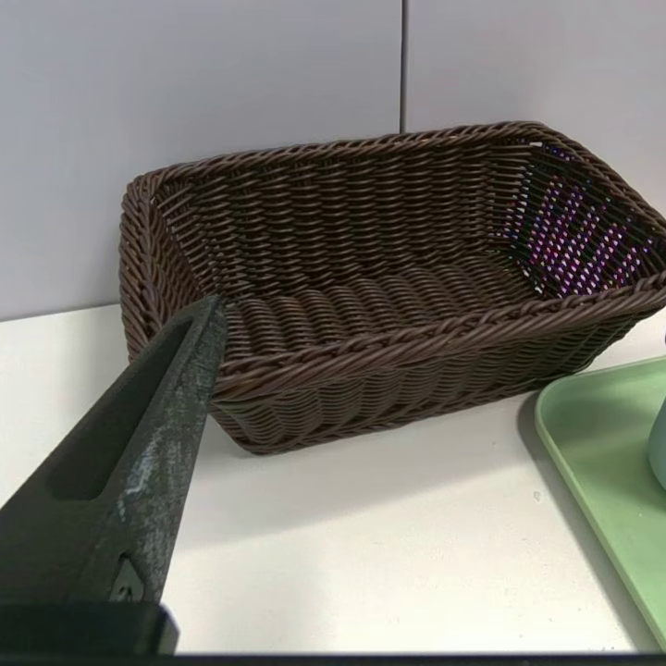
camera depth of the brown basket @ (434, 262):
46 cm
